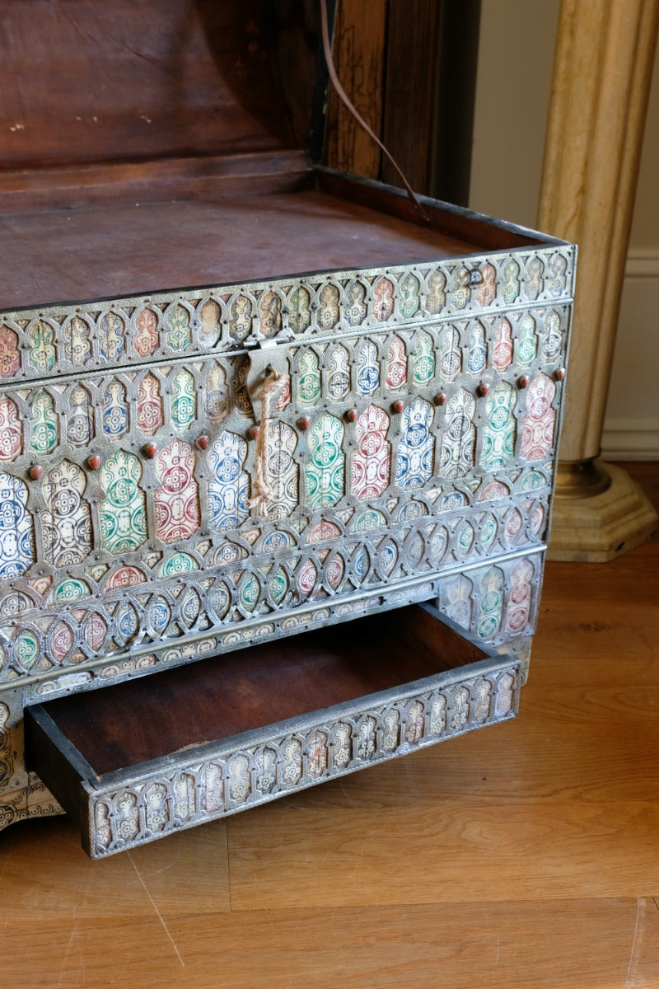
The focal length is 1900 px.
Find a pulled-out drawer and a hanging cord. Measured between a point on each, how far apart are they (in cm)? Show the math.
Pulled-out drawer: pixel (262, 723), depth ≈ 184.9 cm
Hanging cord: pixel (261, 441), depth ≈ 176.4 cm
Gap in the image plane ≈ 27.1 cm
Depth gap = 184.9 - 176.4 = 8.5 cm
Straight-line distance = √(gap in the image plane² + depth gap²) = √(27.1² + 8.5²) = 28.4 cm
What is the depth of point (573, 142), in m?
2.255
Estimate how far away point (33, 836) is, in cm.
183.6
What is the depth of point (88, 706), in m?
1.842
